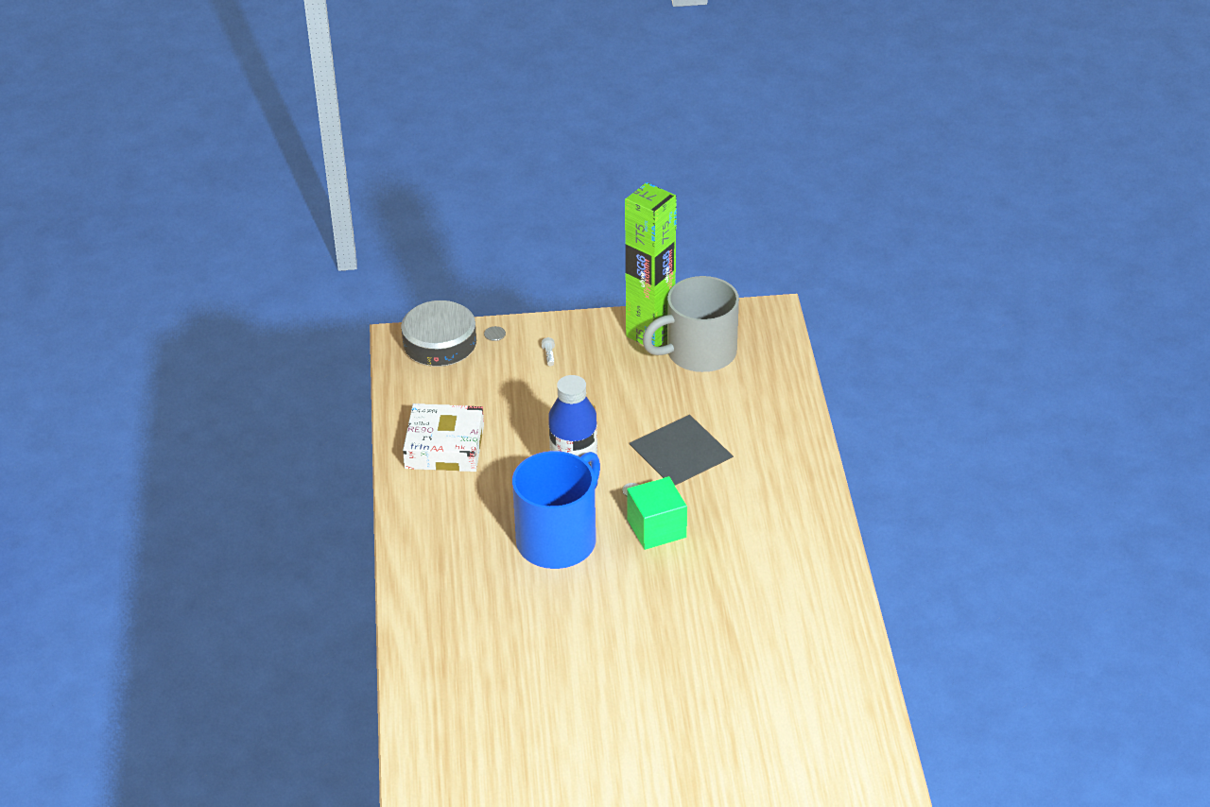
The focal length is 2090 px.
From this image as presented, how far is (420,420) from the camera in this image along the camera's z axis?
89.81 inches

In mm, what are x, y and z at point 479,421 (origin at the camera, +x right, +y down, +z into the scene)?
(-137, 20, 2279)

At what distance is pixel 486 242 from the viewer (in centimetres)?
399.7

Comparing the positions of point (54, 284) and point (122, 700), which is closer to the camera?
point (122, 700)

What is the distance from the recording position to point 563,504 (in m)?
2.203

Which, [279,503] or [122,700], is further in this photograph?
[279,503]

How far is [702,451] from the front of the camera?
2278 millimetres

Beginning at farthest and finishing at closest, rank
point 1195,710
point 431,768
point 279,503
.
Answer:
1. point 279,503
2. point 1195,710
3. point 431,768

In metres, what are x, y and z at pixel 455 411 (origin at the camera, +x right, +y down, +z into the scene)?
(-0.164, 0.009, 2.292)

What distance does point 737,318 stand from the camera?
7.761ft

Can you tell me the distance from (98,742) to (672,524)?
131.0cm

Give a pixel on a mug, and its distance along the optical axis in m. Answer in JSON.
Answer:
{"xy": [560, 524], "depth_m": 2.111}

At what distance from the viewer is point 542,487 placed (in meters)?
2.183

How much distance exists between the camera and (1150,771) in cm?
304.2

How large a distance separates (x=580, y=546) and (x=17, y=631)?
145.7 centimetres

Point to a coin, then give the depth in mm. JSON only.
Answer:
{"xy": [494, 334], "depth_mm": 2430}

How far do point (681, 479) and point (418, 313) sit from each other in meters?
0.386

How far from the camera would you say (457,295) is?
3.880 m

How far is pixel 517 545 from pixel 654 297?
355 mm
